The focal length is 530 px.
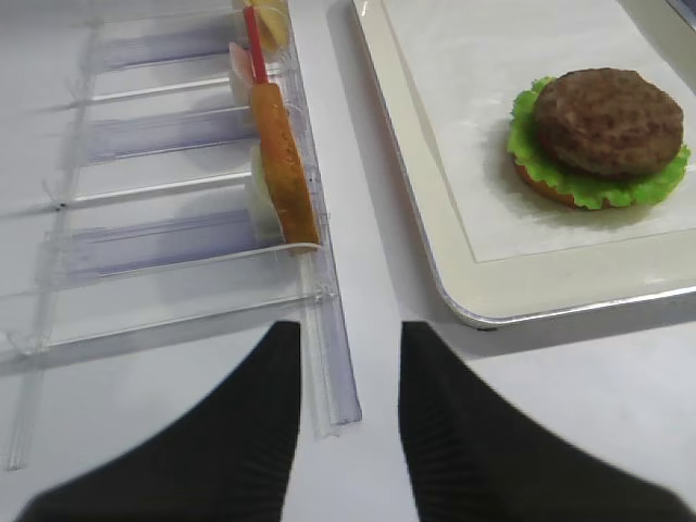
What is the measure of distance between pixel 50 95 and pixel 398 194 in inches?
11.96

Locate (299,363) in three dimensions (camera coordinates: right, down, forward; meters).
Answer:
(-0.011, 0.028, 0.115)

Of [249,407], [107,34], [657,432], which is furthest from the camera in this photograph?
[107,34]

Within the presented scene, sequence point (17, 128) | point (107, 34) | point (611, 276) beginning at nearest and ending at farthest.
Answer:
point (611, 276)
point (17, 128)
point (107, 34)

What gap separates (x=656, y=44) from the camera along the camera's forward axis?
43.7 cm

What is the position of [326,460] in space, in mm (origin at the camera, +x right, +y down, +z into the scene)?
(-11, 113, 269)

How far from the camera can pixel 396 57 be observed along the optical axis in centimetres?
44.9

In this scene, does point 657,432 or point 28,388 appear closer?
point 657,432

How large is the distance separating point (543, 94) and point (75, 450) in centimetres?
34.5

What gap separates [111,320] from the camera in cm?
32.0

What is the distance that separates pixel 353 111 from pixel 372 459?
0.841 feet

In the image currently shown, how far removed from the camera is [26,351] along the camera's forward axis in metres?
0.310

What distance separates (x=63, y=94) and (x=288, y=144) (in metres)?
0.280

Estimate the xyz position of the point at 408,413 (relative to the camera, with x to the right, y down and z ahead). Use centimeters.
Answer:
(1.2, 3.6, 10.8)

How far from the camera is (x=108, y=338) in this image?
31.3 cm

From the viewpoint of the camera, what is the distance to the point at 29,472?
0.271 meters

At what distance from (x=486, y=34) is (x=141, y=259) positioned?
0.335 meters

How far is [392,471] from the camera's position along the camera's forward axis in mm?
265

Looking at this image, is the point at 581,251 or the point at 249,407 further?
the point at 581,251

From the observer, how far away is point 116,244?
0.352 meters

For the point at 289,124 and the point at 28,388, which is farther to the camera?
the point at 28,388

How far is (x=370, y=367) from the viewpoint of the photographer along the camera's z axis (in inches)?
11.65

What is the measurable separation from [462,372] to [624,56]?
42.8cm
